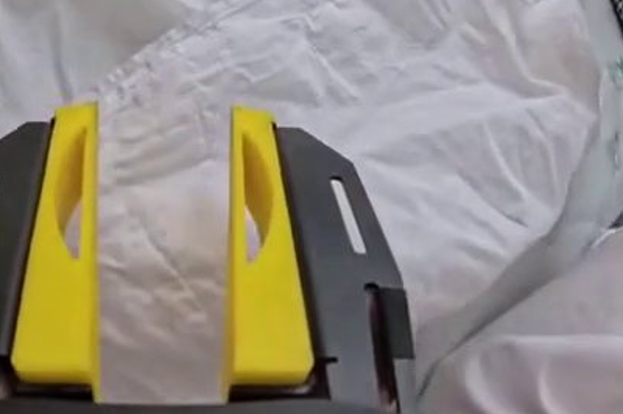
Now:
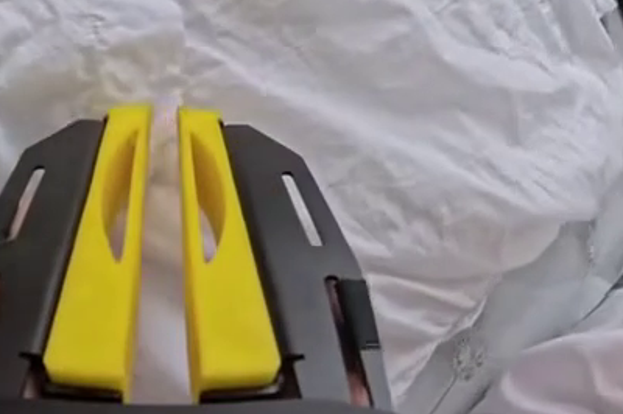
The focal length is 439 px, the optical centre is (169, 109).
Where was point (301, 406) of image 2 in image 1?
on the gripper
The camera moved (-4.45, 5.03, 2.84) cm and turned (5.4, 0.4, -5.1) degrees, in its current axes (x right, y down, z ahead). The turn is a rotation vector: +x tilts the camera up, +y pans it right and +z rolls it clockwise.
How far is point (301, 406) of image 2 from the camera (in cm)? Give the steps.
Same point in image 1: it moves with the camera, so can't triangulate
Estimated depth ≈ 5.0 cm
